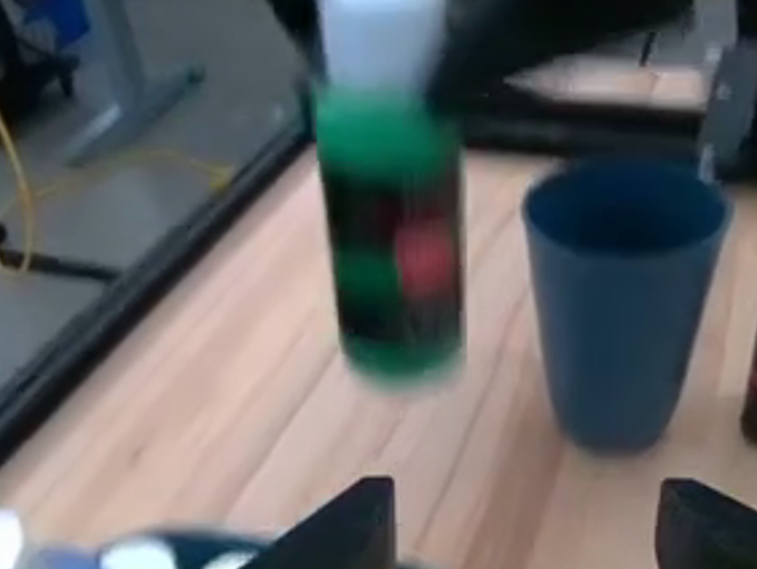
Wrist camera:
Q: Which side edge, right or left, could the dark blue round cup reach only after the longer sideways trip?
A: Left
Q: Suppose a sheet of paper hides the photo's right half. Would most of the dark blue round cup be hidden?
A: Yes
